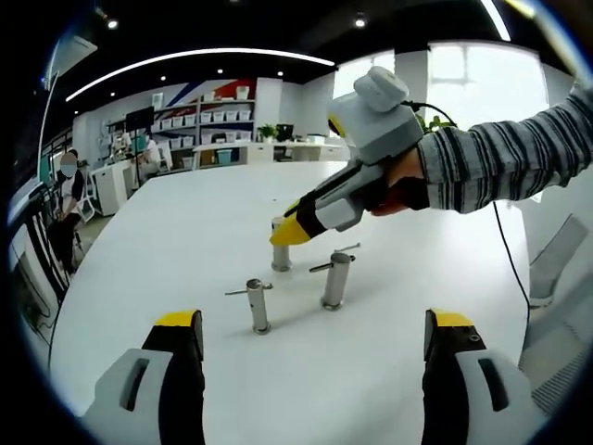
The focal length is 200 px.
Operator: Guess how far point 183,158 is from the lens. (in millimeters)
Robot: Depth: 3955 millimeters.
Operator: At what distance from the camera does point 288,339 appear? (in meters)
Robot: Estimated at 0.165 meters.
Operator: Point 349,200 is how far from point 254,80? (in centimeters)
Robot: approx 593.6 centimeters
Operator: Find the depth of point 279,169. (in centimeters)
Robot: The depth is 88.5 centimeters.
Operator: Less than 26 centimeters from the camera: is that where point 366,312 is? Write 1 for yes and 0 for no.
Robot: 1
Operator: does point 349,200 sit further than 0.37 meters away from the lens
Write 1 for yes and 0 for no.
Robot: 0
